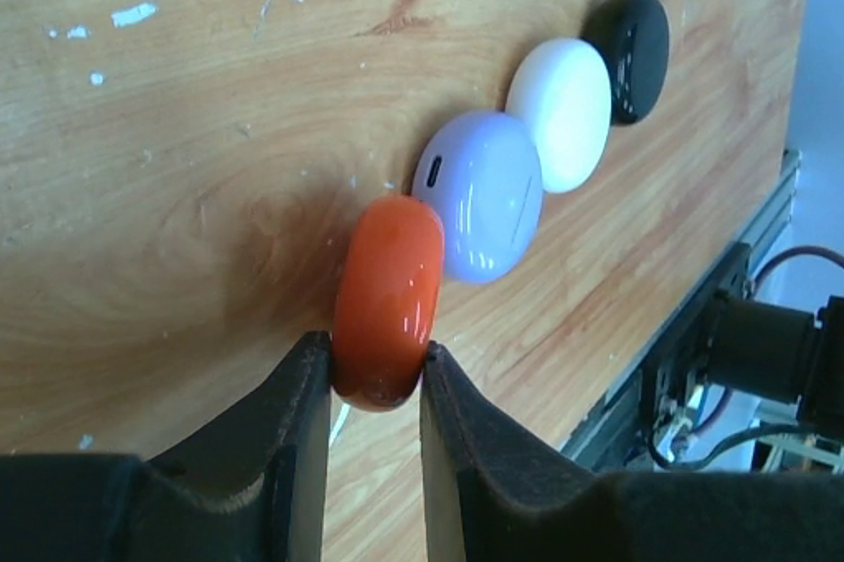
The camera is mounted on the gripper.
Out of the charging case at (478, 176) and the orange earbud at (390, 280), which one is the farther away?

The charging case.

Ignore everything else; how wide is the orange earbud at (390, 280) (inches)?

Approximately 0.8 inches.

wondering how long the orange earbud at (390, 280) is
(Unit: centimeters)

Approximately 4.6 centimeters.

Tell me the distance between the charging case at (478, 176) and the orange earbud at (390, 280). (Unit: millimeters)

Approximately 55 millimeters.

